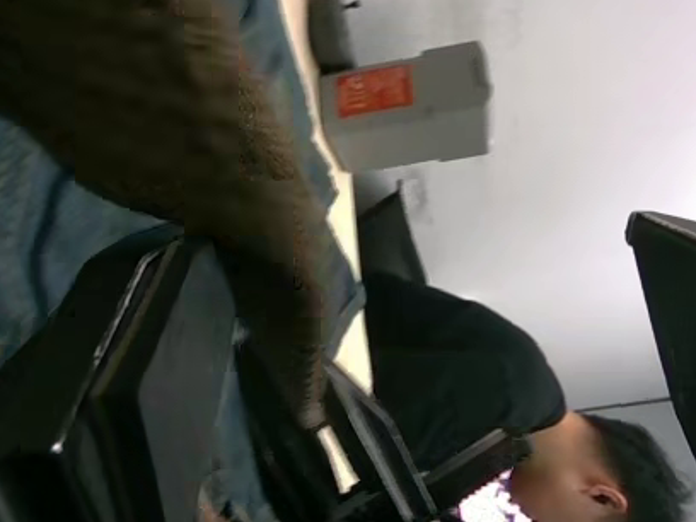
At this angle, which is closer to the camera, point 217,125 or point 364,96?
point 217,125

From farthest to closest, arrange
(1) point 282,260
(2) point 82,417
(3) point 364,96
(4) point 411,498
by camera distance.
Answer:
(3) point 364,96
(4) point 411,498
(1) point 282,260
(2) point 82,417

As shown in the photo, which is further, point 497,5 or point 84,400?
point 497,5

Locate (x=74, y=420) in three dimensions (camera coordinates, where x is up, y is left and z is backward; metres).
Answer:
(-0.013, 0.023, -0.058)

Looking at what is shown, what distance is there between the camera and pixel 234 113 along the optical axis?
2.90 inches

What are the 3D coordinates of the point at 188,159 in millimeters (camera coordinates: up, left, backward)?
(11, 18, -75)

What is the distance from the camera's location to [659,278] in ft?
0.30

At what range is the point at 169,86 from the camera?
72mm

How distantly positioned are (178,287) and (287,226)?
16 mm

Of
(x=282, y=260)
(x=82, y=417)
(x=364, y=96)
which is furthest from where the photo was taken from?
(x=364, y=96)

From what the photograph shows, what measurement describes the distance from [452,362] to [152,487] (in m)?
0.89

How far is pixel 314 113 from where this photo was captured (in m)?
0.67

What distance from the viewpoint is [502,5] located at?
764 millimetres

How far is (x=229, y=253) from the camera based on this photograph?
0.272 feet

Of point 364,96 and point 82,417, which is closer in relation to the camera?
point 82,417

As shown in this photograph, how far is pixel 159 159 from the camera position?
0.08 meters

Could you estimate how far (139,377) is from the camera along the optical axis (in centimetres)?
6.2

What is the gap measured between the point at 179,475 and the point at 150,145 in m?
0.04

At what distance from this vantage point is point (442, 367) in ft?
3.04

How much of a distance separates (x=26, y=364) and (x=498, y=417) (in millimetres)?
905

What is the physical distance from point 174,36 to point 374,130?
24.60 inches

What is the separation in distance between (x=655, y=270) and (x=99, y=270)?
0.07 metres

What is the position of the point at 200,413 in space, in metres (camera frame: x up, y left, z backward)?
(-0.017, 0.017, -0.079)
